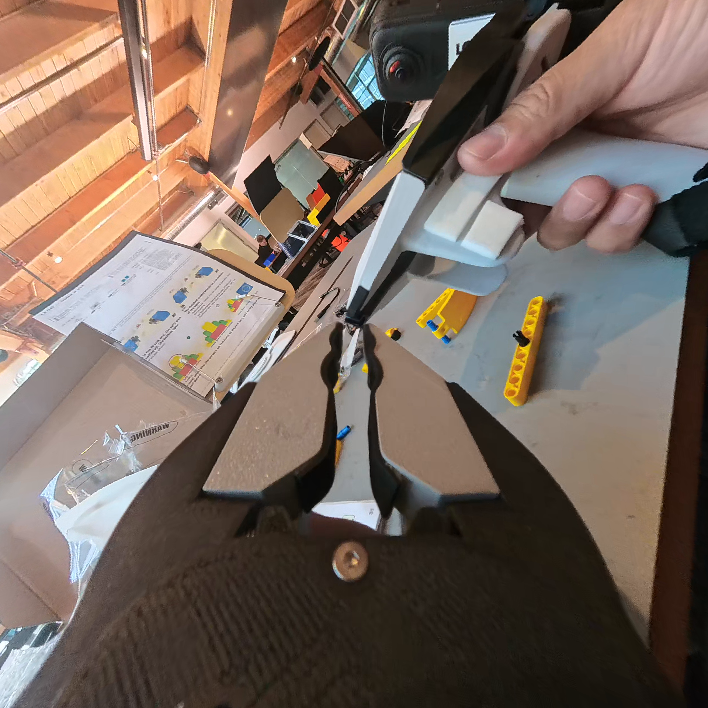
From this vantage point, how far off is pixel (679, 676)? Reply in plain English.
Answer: Measured from the camera, pixel (679, 676) is 0.077 metres away.
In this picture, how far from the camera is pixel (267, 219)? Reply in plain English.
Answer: Judging by eye, pixel (267, 219) is 1.986 metres from the camera.
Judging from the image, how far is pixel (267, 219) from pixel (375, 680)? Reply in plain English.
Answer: Going straight from pixel (267, 219) to pixel (375, 680) covers 2.238 metres.
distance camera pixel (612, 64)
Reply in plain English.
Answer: The range from the camera to pixel (612, 64) is 0.105 metres.
